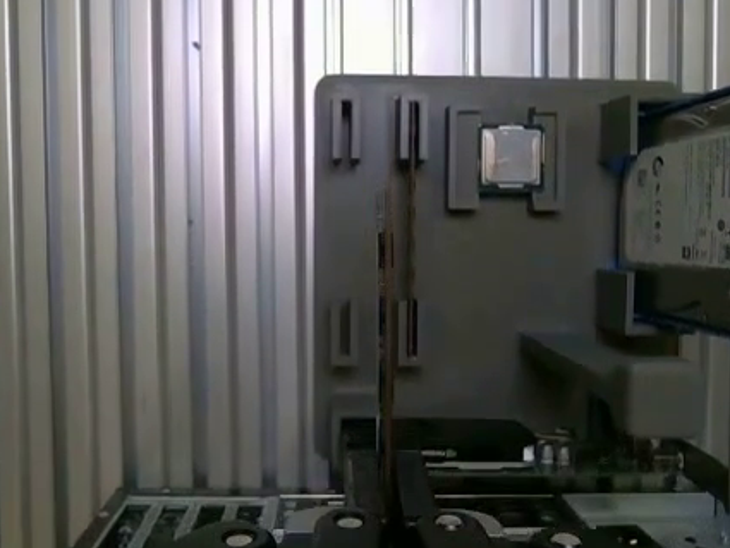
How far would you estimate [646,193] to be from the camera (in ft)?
1.158

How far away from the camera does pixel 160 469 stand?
1.263 feet

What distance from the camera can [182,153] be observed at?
37.6 cm

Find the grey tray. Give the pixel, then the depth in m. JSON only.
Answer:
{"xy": [473, 308], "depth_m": 0.385}

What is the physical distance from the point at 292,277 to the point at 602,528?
0.220 metres

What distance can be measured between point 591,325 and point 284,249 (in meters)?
0.179

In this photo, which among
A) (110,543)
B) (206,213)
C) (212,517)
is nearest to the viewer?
(110,543)

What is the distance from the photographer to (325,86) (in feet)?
1.225

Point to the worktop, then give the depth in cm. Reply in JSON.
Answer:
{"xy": [131, 274], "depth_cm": 37.7}

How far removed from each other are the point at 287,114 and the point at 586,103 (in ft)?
0.548

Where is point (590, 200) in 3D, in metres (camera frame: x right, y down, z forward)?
(0.126, -0.042, 0.385)

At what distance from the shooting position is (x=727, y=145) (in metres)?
0.289

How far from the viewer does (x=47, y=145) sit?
1.213ft

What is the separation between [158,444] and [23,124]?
0.195m

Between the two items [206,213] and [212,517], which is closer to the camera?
[212,517]

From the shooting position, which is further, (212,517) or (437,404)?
(437,404)

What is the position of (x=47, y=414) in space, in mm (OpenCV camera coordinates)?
(-180, 80, 377)

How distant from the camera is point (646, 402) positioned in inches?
9.95

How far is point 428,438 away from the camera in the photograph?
1.057ft
